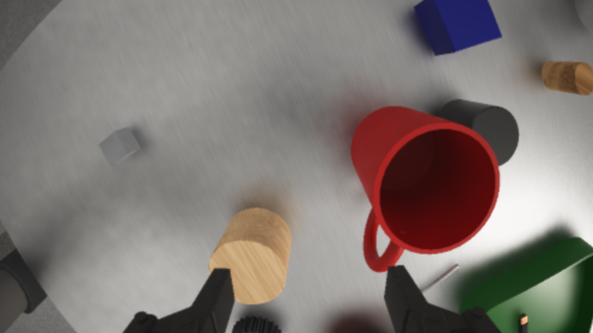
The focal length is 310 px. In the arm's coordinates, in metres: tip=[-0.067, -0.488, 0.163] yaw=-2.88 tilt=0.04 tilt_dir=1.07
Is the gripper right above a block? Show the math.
Block: pixel (458, 19)
Spot straight below the gripper: (312, 178)
Offset right in the picture ≈ 0.098 m
Offset up in the picture ≈ 0.123 m
Picture right, in the arm's axes = (cos(yaw), sin(yaw)) = (cos(-2.88), sin(-2.88)) = (-0.966, -0.259)
Picture up, in the arm's axes = (-sin(yaw), cos(yaw)) = (0.259, -0.966)
Move = offset right × picture right + offset up × picture up = 0.098 × (-0.966, -0.259) + 0.123 × (0.259, -0.966) = (-0.063, -0.144) m
Goal = tip + move = (-0.067, -0.488) + (-0.063, -0.144) = (-0.130, -0.632) m
Length of the move = √((-0.063)² + (-0.144)²) = 0.157 m
Lined up (within 0.02 m)? 0.157 ≥ 0.02, so no
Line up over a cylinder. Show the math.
Cylinder: pixel (255, 254)
Spot straight below the gripper: (312, 178)
Offset right in the picture ≈ -0.038 m
Offset up in the picture ≈ -0.035 m
Picture right, in the arm's axes = (cos(yaw), sin(yaw)) = (cos(-2.88), sin(-2.88)) = (-0.966, -0.259)
Picture up, in the arm's axes = (-sin(yaw), cos(yaw)) = (0.259, -0.966)
Move = offset right × picture right + offset up × picture up = -0.038 × (-0.966, -0.259) + (-0.035) × (0.259, -0.966) = (0.028, 0.044) m
Goal = tip + move = (-0.067, -0.488) + (0.028, 0.044) = (-0.039, -0.444) m
Length of the move = √(0.028² + 0.044²) = 0.052 m
Lined up already (within 0.02 m)? 0.052 ≥ 0.02, so no
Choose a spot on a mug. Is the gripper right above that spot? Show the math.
Mug: pixel (422, 183)
Spot straight below the gripper: (312, 178)
Offset right in the picture ≈ 0.087 m
Offset up in the picture ≈ 0.000 m
Picture right, in the arm's axes = (cos(yaw), sin(yaw)) = (cos(-2.88), sin(-2.88)) = (-0.966, -0.259)
Picture up, in the arm's axes = (-sin(yaw), cos(yaw)) = (0.259, -0.966)
Move = offset right × picture right + offset up × picture up = 0.087 × (-0.966, -0.259) + 0.000 × (0.259, -0.966) = (-0.084, -0.023) m
Goal = tip + move = (-0.067, -0.488) + (-0.084, -0.023) = (-0.151, -0.511) m
Length of the move = √((-0.084)² + (-0.023)²) = 0.087 m
Lined up (within 0.02 m)? 0.087 ≥ 0.02, so no
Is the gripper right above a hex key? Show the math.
Hex key: pixel (440, 278)
Spot straight below the gripper: (312, 178)
Offset right in the picture ≈ 0.123 m
Offset up in the picture ≈ -0.098 m
Picture right, in the arm's axes = (cos(yaw), sin(yaw)) = (cos(-2.88), sin(-2.88)) = (-0.966, -0.259)
Picture up, in the arm's axes = (-sin(yaw), cos(yaw)) = (0.259, -0.966)
Move = offset right × picture right + offset up × picture up = 0.123 × (-0.966, -0.259) + (-0.098) × (0.259, -0.966) = (-0.144, 0.063) m
Goal = tip + move = (-0.067, -0.488) + (-0.144, 0.063) = (-0.211, -0.425) m
Length of the move = √((-0.144)² + 0.063²) = 0.157 m
Lined up (within 0.02 m)? 0.157 ≥ 0.02, so no
